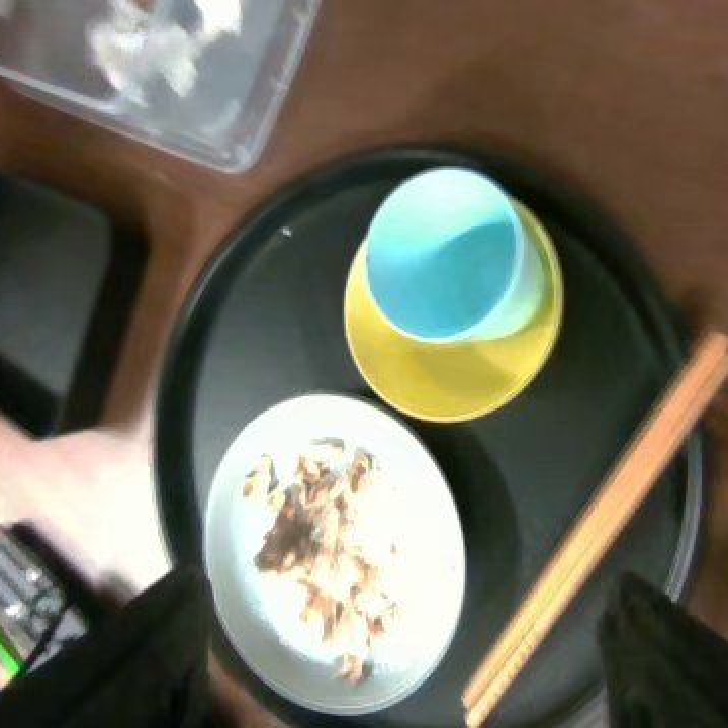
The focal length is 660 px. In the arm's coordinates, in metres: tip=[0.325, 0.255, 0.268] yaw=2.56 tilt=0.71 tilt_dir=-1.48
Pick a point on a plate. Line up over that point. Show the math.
Plate: pixel (282, 650)
Where the gripper would land: (646, 487)
Error right in the image ≈ -0.223 m
Error up in the image ≈ -0.113 m
Image right, in the arm's axes = (cos(yaw), sin(yaw)) = (cos(2.56), sin(2.56)) = (-0.836, 0.549)
Image up, in the arm's axes = (-sin(yaw), cos(yaw)) = (-0.549, -0.836)
Move = error right × image right + error up × image up = -0.223 × (-0.836, 0.549) + (-0.113) × (-0.549, -0.836) = (0.248, -0.028) m
New position = tip + move = (0.325, 0.255) + (0.248, -0.028) = (0.573, 0.227) m
Distance to move = √(0.248² + (-0.028)²) = 0.250 m
Lined up before the move (within 0.02 m)? 0.250 ≥ 0.02, so no
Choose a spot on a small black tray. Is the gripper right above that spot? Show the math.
Small black tray: pixel (259, 350)
Where the gripper would land: (646, 487)
Error right in the image ≈ -0.251 m
Error up in the image ≈ 0.079 m
Image right, in the arm's axes = (cos(yaw), sin(yaw)) = (cos(2.56), sin(2.56)) = (-0.836, 0.549)
Image up, in the arm's axes = (-sin(yaw), cos(yaw)) = (-0.549, -0.836)
Move = error right × image right + error up × image up = -0.251 × (-0.836, 0.549) + 0.079 × (-0.549, -0.836) = (0.166, -0.204) m
New position = tip + move = (0.325, 0.255) + (0.166, -0.204) = (0.491, 0.051) m
Distance to move = √(0.166² + (-0.204)²) = 0.263 m
Lined up (within 0.02 m)? 0.263 ≥ 0.02, so no
